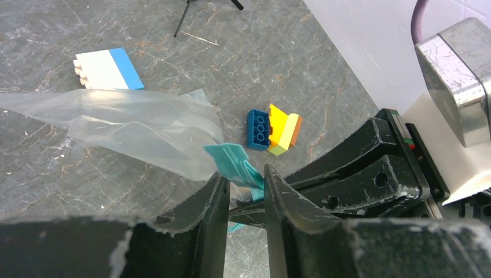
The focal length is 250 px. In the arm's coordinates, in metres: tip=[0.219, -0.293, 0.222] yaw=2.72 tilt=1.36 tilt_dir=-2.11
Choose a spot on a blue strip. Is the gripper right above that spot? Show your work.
Blue strip: pixel (118, 53)
Where the gripper would land: (246, 170)
Error right in the picture ≈ -0.102 m
Error up in the picture ≈ 0.200 m
Picture right, in the arm's axes = (cos(yaw), sin(yaw)) = (cos(2.72), sin(2.72)) = (-0.912, 0.409)
Picture up, in the arm's axes = (-sin(yaw), cos(yaw)) = (-0.409, -0.912)
Move = error right × picture right + error up × picture up = -0.102 × (-0.912, 0.409) + 0.200 × (-0.409, -0.912) = (0.011, -0.224) m
Target = tip + move = (0.219, -0.293) + (0.011, -0.224) = (0.230, -0.517) m
Length of the move = √(0.011² + (-0.224)²) = 0.224 m
Lined up (within 0.02 m)? 0.224 ≥ 0.02, so no
